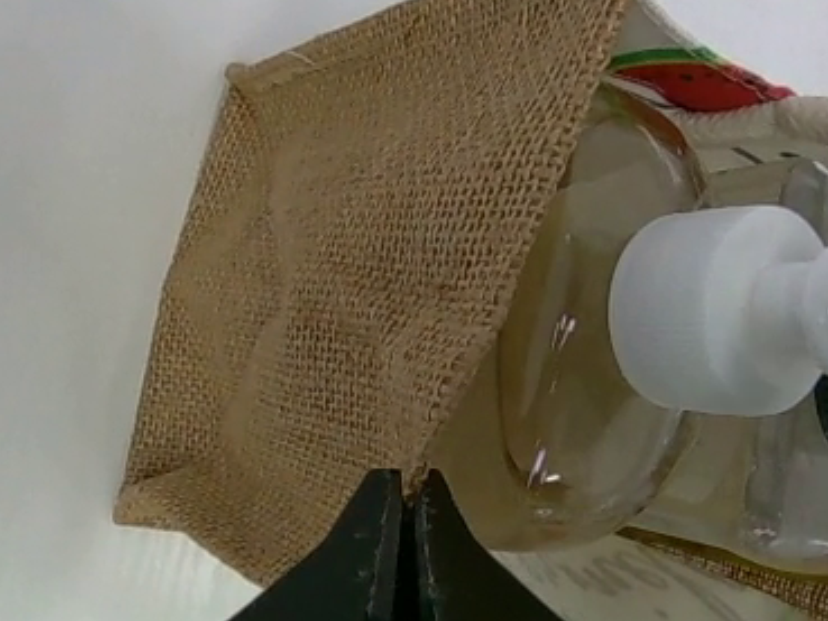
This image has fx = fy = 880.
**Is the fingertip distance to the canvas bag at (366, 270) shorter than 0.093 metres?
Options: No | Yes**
Yes

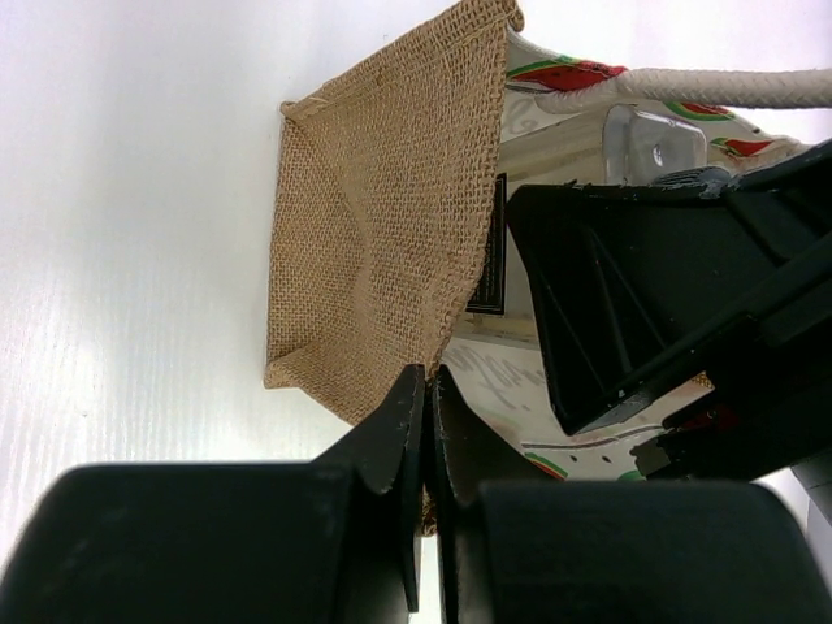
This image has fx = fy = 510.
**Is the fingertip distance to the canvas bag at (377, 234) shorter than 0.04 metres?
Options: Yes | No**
No

